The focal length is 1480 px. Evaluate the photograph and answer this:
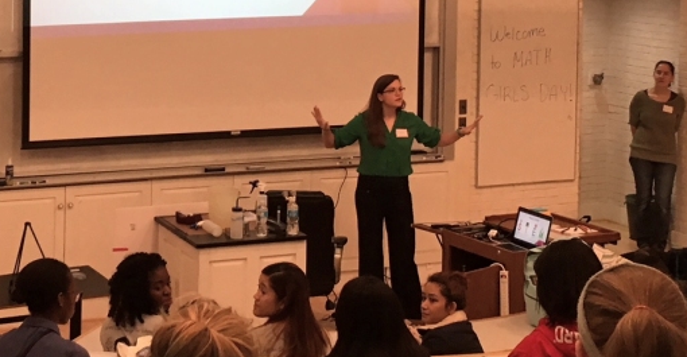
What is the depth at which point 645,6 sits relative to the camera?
38.9 ft

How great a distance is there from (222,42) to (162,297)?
3.77m

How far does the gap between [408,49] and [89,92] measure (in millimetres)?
2260

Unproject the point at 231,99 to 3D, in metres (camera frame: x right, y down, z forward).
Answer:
(-0.73, -0.51, 9.57)

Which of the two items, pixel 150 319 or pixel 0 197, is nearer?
pixel 150 319

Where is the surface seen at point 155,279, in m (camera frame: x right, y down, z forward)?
(-0.75, 0.40, 5.91)

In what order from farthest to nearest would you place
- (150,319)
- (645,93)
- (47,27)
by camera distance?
(645,93) → (47,27) → (150,319)

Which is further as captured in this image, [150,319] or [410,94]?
[410,94]

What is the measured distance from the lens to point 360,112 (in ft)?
30.9

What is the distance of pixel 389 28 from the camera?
9.98 metres

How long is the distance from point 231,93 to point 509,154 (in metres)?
2.15

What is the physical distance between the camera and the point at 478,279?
26.7ft

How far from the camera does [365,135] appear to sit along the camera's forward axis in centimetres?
891

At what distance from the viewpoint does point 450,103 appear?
33.5 feet

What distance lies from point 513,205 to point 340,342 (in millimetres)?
6169

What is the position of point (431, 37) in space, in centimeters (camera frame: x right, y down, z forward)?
(60, -97, 1016)

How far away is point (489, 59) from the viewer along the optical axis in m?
10.3

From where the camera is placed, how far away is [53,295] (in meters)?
4.86

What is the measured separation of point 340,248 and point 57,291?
187 inches

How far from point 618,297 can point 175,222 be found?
6783mm

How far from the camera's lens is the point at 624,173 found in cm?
1234

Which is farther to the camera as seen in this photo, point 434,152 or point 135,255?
point 434,152

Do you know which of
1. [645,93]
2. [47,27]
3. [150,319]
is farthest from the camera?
[645,93]
